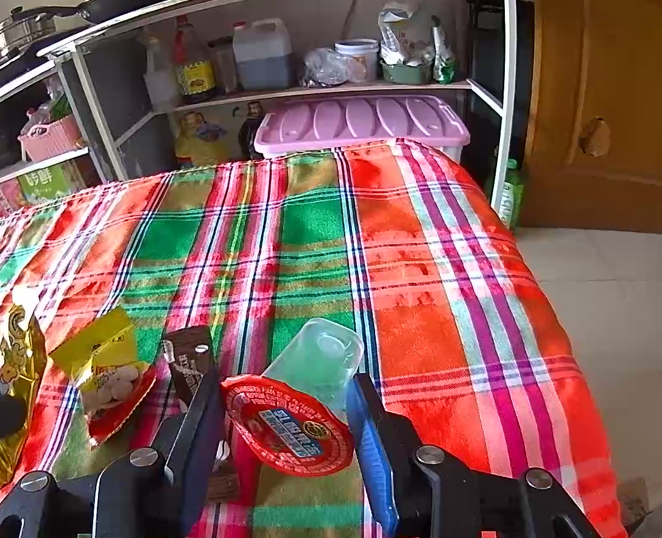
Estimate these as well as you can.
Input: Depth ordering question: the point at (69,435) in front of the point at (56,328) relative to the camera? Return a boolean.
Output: True
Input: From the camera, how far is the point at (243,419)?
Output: 0.108 metres
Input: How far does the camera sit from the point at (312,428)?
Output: 0.099 metres
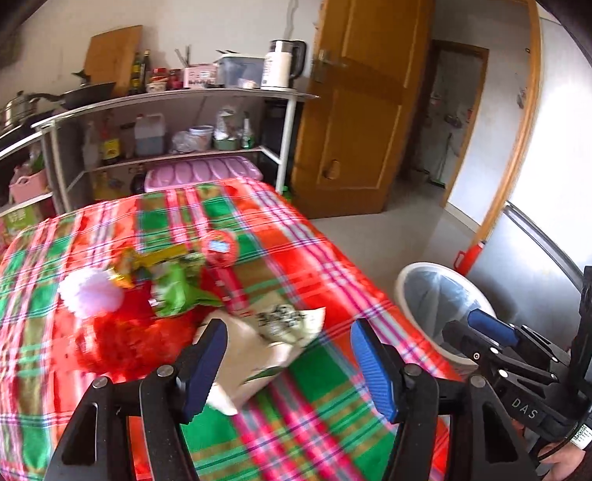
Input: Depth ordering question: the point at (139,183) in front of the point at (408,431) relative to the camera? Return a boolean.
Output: False
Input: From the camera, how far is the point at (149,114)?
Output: 0.947 metres
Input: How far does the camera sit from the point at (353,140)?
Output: 1.270 metres
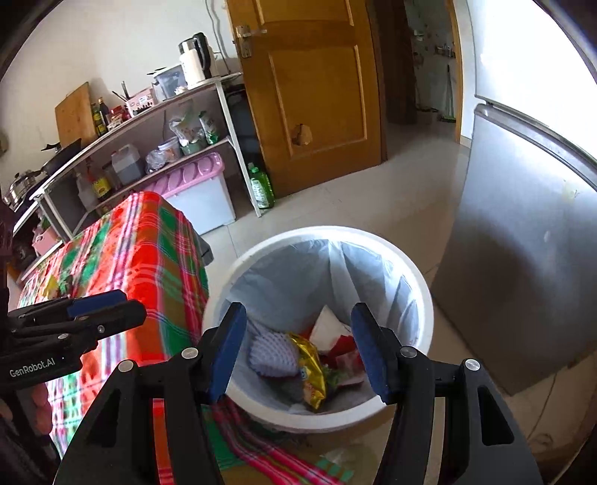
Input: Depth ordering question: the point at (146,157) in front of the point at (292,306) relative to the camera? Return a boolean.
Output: False
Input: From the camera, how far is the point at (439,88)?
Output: 2.099 metres
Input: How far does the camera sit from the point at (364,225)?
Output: 1.039 metres
